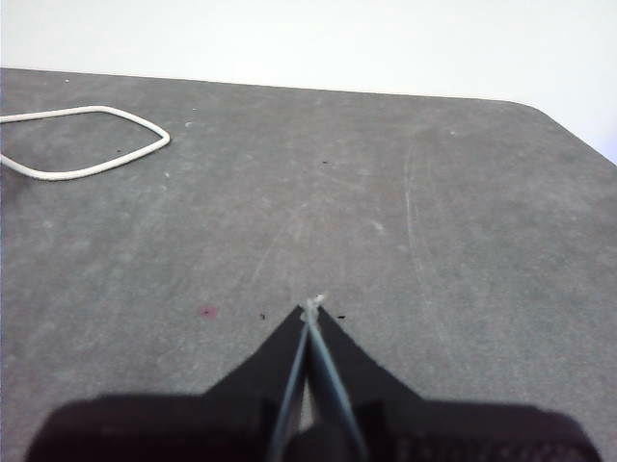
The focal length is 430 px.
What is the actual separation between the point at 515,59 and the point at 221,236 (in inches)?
23.73

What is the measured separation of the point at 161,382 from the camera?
238mm

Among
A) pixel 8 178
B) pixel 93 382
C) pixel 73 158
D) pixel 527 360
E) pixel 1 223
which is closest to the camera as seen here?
pixel 93 382

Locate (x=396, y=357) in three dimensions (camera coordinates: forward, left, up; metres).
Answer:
(0.267, -0.049, -0.078)

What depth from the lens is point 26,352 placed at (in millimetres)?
246

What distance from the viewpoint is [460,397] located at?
24.7cm

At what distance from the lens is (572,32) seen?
682 mm

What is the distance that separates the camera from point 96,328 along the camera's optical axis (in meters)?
0.265

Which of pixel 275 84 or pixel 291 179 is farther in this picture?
pixel 275 84

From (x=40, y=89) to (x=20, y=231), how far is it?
1.221 ft

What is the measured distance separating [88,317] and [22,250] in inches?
3.70

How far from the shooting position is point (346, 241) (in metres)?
0.365

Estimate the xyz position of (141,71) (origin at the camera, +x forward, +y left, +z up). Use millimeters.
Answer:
(700, 280, 254)

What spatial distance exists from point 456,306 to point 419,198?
15.5cm

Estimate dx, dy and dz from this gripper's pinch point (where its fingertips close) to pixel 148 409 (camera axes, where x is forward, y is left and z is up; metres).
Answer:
(-0.079, 0.021, 0.003)

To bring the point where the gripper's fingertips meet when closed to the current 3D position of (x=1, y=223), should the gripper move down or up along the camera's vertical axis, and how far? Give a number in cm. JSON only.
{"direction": "up", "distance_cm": 3.1}

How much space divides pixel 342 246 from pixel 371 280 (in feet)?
0.148

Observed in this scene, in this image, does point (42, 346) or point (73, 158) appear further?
point (73, 158)

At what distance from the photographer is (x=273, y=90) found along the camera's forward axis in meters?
0.696

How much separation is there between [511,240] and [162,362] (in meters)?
0.304

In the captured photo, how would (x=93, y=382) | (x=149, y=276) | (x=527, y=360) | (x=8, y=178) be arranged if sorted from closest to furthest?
1. (x=93, y=382)
2. (x=527, y=360)
3. (x=149, y=276)
4. (x=8, y=178)

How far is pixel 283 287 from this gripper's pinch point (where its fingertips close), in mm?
179

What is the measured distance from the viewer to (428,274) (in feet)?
1.104

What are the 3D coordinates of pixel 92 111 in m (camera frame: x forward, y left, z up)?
(0.552, 0.283, 0.150)

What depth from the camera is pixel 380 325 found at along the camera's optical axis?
11.32 inches

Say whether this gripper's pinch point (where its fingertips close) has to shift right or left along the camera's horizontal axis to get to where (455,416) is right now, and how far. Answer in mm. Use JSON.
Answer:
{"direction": "right", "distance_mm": 18}

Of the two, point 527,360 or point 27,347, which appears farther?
point 527,360
